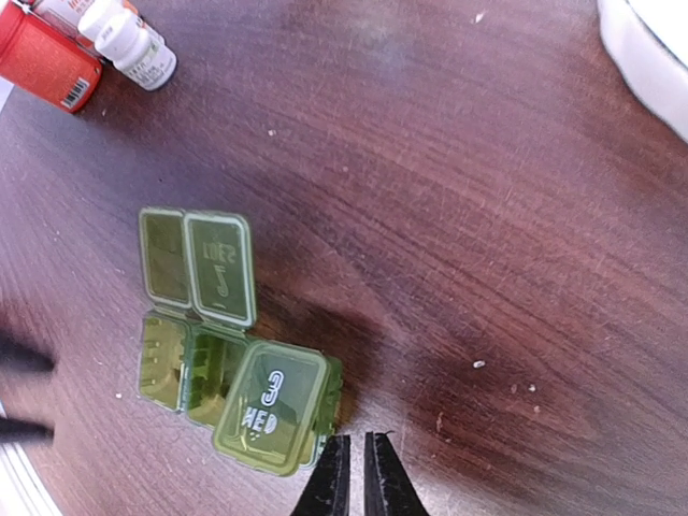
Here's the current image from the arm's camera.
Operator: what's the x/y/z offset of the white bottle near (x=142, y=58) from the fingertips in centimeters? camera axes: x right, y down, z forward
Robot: (-12.3, -17.0, 7.7)
